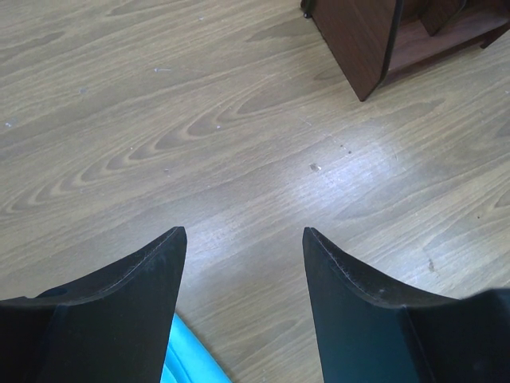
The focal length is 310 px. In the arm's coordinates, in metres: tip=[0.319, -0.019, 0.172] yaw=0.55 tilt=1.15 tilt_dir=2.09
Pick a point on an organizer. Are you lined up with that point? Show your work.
Organizer: at (378, 39)
Going straight down, the gripper lands at: (239, 258)
Gap right in the image ≈ 0.122 m
Gap up in the image ≈ 0.191 m
Image right, in the arm's axes = (cos(yaw), sin(yaw)) = (cos(0.55), sin(0.55)) = (0.853, 0.523)
Image up, in the arm's axes = (-sin(yaw), cos(yaw)) = (-0.523, 0.853)
Move = gap right · image right + gap up · image up = 0.122 · (0.853, 0.523) + 0.191 · (-0.523, 0.853) = (0.004, 0.227) m
Goal = tip + move = (0.319, -0.019) + (0.004, 0.227) = (0.323, 0.208) m
Length of the move = √(0.004² + 0.227²) = 0.227 m
Lined up (within 0.02 m)? 0.227 ≥ 0.02, so no
